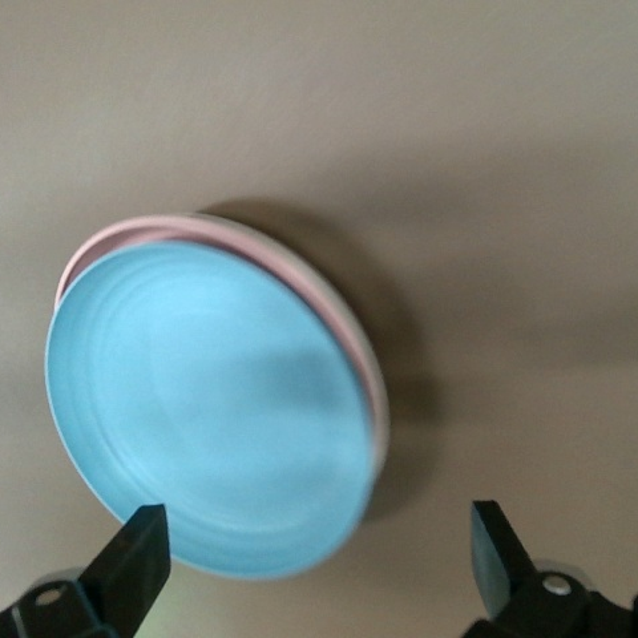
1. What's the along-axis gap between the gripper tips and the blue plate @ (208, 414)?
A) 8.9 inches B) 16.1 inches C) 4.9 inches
C) 4.9 inches
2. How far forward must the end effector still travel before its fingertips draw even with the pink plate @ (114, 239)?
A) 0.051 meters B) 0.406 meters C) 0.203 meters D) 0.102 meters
D) 0.102 meters
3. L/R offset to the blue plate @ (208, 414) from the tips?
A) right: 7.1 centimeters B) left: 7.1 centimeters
B) left: 7.1 centimeters
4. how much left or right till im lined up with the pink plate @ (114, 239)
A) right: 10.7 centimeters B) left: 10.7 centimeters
B) left: 10.7 centimeters
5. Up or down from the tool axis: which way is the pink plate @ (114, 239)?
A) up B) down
A) up
